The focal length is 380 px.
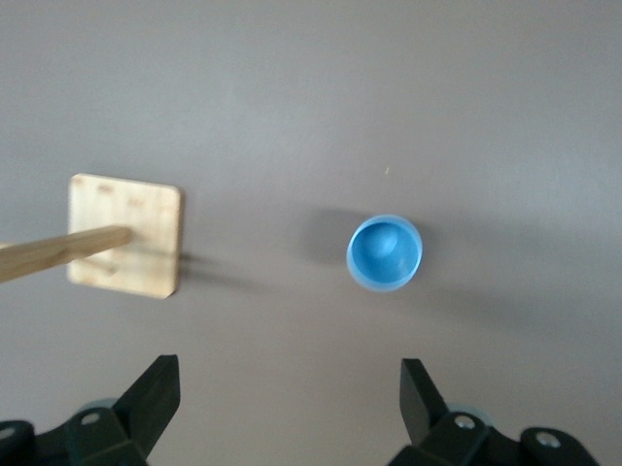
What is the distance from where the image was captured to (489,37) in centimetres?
46.0

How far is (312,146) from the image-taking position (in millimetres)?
501

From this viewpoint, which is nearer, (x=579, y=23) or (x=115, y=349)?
(x=579, y=23)

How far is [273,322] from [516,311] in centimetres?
33.7

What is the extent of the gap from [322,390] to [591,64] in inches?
21.82

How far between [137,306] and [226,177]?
24.0 centimetres

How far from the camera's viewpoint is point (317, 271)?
0.53 meters

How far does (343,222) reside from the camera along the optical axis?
514 millimetres

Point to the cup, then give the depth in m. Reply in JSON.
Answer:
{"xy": [386, 252], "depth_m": 0.508}

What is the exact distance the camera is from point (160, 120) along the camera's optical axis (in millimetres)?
515

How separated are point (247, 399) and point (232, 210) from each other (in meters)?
0.29

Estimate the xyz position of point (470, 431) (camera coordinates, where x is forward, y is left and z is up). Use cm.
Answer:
(10.1, -4.3, -5.3)

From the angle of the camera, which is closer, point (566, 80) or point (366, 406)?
point (566, 80)

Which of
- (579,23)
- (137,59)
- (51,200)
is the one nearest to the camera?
(579,23)

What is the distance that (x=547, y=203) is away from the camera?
0.48 meters

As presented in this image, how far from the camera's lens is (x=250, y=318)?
1.800ft

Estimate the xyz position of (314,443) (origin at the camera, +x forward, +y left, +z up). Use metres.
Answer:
(0.571, -0.001, -0.314)

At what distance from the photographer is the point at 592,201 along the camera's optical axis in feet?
1.57
